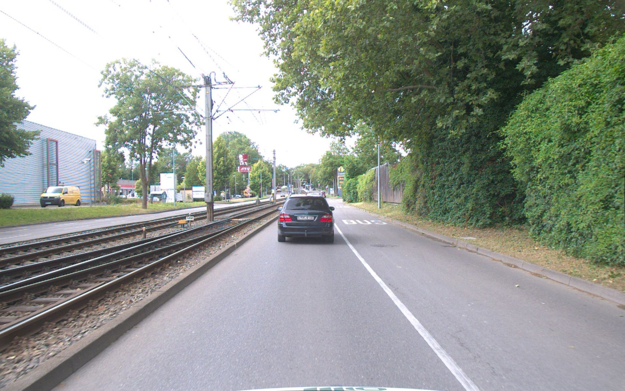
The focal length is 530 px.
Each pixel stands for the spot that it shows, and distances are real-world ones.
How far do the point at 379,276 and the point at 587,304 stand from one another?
3631 mm

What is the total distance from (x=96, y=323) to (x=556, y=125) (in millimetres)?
9442

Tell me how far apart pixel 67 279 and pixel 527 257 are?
9109 mm

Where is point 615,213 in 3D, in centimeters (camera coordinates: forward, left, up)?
(863, -489, -34)

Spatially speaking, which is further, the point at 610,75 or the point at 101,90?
the point at 101,90

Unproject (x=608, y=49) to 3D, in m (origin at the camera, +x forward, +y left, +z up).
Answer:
(10.10, -5.59, 2.62)

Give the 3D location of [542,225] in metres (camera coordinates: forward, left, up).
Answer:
(13.23, -5.66, -0.81)

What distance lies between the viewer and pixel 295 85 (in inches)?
842

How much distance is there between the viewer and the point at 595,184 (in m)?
9.37

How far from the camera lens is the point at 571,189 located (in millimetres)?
11244

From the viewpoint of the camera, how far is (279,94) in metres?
22.6

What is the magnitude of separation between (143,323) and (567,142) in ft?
30.8

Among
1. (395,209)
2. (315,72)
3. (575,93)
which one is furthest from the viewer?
(395,209)

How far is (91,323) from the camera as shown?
5.93 m

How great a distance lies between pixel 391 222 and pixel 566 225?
16750mm

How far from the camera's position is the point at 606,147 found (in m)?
9.78

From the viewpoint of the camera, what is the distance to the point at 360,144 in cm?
6958

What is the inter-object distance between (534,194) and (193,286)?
882 centimetres

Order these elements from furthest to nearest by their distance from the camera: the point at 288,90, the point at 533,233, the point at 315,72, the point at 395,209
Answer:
the point at 395,209 > the point at 288,90 > the point at 315,72 > the point at 533,233

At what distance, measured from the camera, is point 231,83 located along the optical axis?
28178 mm

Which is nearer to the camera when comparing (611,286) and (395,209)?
(611,286)

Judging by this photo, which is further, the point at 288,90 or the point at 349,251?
the point at 288,90

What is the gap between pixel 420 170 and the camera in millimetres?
28816
